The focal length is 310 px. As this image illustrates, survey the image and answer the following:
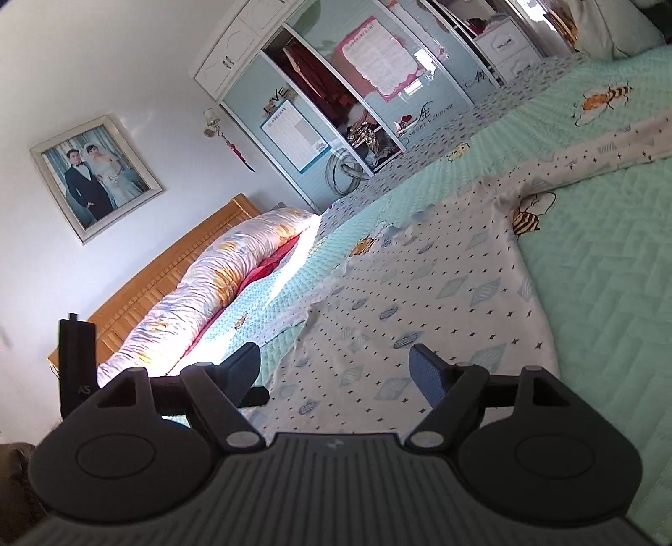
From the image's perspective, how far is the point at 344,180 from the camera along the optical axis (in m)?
2.784

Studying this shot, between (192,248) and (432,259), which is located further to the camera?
(192,248)

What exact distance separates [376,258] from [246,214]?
188.1 cm

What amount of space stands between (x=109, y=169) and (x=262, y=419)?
2224mm

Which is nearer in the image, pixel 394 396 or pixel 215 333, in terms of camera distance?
pixel 394 396

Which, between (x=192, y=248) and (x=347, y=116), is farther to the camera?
(x=347, y=116)

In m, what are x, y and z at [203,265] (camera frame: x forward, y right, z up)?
(1.428, -0.650, 0.044)

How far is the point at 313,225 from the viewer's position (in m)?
1.869

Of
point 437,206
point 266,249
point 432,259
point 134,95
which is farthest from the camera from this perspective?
point 134,95

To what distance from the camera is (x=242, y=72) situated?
7.946 ft

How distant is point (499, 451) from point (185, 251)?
1987mm

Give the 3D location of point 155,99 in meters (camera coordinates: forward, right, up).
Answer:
(2.149, -1.648, 1.580)

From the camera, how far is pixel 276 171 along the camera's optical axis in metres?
2.911

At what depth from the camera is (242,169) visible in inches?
102.39

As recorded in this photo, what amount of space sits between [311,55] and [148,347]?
8.287ft

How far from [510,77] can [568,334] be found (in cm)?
246.1

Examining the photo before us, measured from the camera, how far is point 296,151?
2771mm

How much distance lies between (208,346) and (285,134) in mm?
2268

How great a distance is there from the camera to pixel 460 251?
13.00 inches

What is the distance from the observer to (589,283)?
0.159m

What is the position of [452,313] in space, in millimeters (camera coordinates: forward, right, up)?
(256, 99, -34)

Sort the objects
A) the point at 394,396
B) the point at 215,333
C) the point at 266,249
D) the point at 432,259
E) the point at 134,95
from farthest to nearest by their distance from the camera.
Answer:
the point at 134,95 → the point at 266,249 → the point at 215,333 → the point at 432,259 → the point at 394,396

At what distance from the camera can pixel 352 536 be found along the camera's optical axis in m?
0.035
